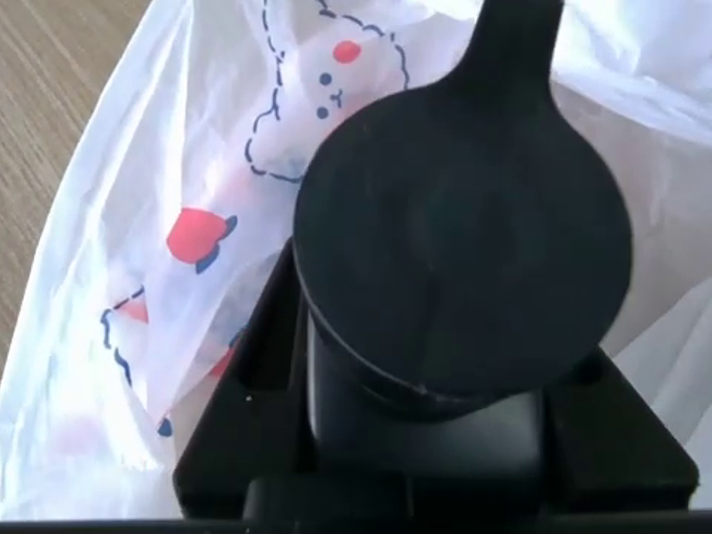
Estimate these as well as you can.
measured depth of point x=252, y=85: 21 centimetres
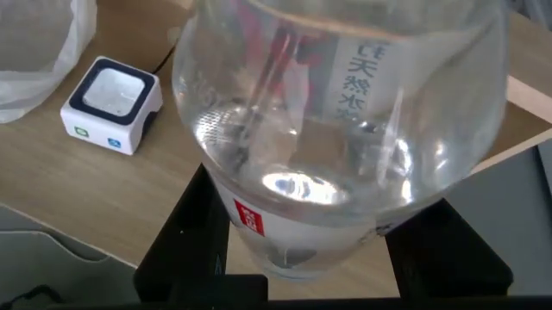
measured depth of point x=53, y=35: 47 centimetres
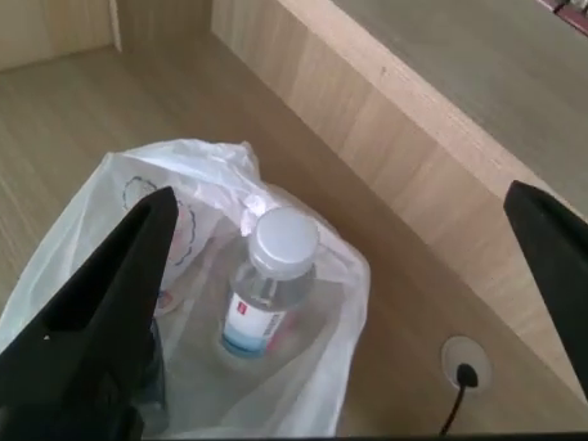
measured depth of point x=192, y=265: 42 centimetres
